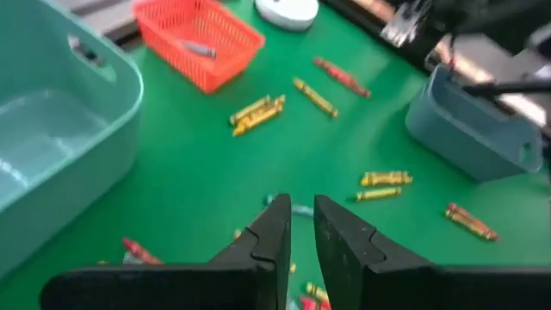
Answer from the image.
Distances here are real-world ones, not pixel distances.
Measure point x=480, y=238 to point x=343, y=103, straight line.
29.7 cm
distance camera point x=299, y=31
53.9 cm
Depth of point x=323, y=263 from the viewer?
9.2 cm
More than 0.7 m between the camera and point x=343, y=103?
no
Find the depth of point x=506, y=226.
44.8 cm
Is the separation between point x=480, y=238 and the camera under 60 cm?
yes
